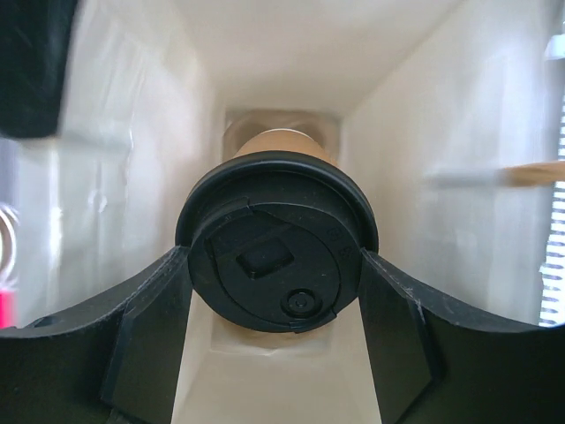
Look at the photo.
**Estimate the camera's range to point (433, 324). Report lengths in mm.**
76

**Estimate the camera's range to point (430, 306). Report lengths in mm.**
83

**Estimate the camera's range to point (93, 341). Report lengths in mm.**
67

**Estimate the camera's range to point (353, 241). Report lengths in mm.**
132

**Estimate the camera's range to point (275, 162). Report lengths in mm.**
131

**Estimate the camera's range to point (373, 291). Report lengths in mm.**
121

